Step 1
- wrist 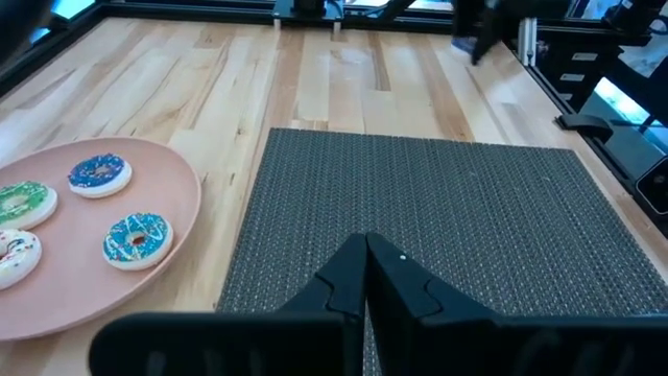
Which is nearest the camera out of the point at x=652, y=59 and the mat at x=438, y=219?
It's the mat at x=438, y=219.

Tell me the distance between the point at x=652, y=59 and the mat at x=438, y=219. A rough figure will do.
I'd say 2656 mm.

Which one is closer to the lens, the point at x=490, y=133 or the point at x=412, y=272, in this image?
The point at x=412, y=272 is nearer.

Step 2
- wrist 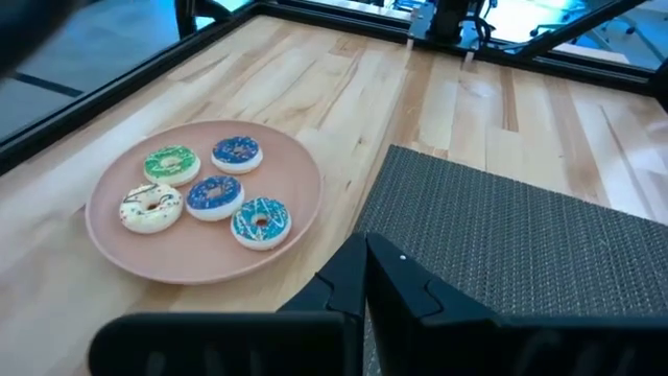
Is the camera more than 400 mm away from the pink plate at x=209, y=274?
no

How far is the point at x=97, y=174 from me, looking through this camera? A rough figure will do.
324 mm, roughly.

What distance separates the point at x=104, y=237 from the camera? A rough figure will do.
The depth is 253 mm.

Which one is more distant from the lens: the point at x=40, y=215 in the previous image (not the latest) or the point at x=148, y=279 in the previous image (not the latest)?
The point at x=40, y=215 in the previous image (not the latest) is deeper.

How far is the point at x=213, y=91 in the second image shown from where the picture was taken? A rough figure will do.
Approximately 451 mm.

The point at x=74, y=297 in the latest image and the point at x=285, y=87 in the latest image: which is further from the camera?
The point at x=285, y=87 in the latest image lies farther out.

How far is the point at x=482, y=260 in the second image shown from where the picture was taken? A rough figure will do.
Estimated at 293 mm.

